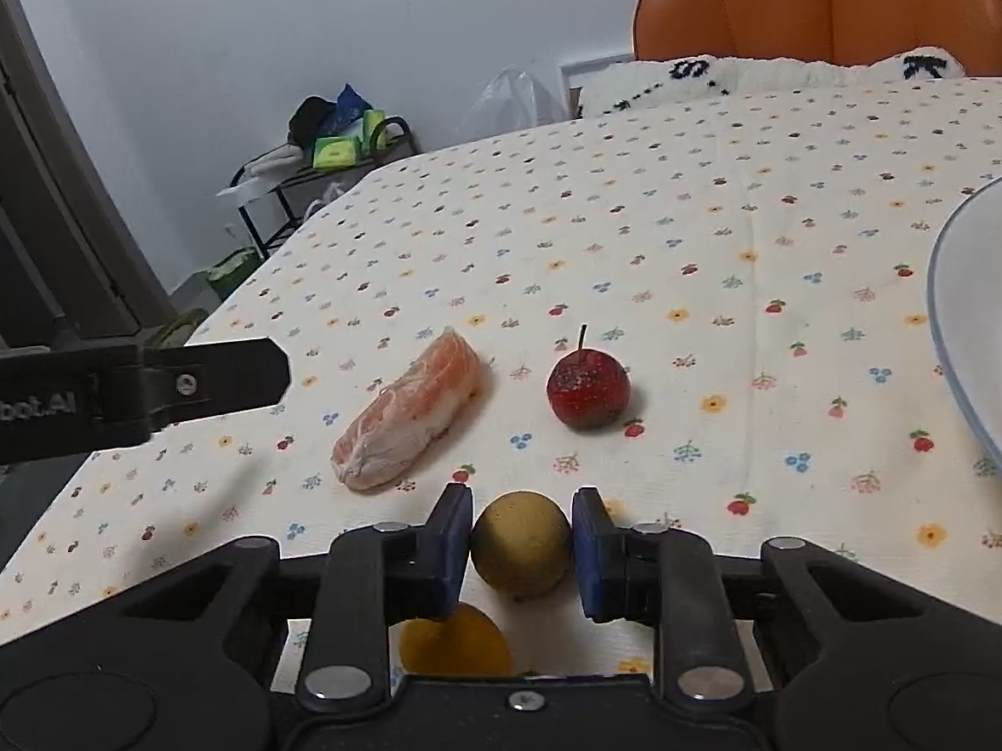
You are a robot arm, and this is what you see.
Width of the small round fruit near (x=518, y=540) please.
I'd say 2.4 centimetres.

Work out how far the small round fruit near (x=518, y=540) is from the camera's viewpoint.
Close to 13.4 centimetres.

